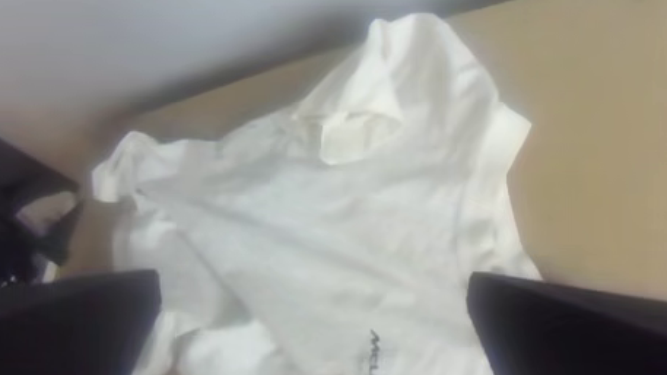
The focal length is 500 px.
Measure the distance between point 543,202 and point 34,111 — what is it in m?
1.323

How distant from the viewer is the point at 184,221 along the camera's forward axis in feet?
1.820

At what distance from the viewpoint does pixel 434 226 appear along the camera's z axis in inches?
15.50

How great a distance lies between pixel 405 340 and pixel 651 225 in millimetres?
201

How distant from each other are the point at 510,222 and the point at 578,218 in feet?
0.178

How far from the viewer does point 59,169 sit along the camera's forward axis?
1.635 m

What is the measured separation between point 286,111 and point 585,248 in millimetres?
339

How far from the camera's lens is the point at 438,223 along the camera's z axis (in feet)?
1.288

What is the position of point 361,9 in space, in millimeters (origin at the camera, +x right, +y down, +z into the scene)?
(40, -249, 674)

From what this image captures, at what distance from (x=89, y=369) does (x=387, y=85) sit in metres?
0.414

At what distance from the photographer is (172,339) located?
0.474m

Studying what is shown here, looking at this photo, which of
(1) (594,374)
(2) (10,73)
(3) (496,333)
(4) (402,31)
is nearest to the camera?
(1) (594,374)

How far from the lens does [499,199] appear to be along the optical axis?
377 millimetres

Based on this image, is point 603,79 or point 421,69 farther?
point 421,69

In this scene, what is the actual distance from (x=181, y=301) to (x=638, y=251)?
0.429 m

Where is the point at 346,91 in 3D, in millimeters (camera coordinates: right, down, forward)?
(12, -90, 462)

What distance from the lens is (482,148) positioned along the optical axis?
1.267 feet

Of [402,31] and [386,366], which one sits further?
[402,31]

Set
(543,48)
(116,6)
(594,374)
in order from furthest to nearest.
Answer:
(116,6) → (543,48) → (594,374)

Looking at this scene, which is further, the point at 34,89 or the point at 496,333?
the point at 34,89

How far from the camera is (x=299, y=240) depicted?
18.28 inches

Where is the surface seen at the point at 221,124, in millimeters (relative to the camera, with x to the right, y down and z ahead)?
(-151, -84, 660)

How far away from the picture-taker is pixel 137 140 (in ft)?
2.094
